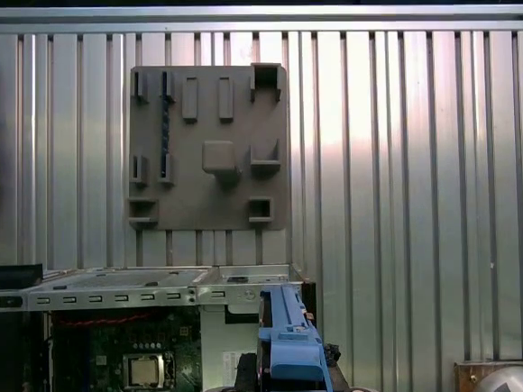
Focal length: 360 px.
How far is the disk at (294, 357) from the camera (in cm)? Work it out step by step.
Actual size ≈ 2.5 cm
Edge pixels: (258, 357), (325, 357)
Size in pixels = 325 - 258 = 67 px
Distance from the camera = focal length × actual size / size in pixels = 360 × 2.5 / 67 = 13.4 cm
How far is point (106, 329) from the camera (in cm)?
45.1
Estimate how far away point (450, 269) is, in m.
0.47
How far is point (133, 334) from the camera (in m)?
0.45
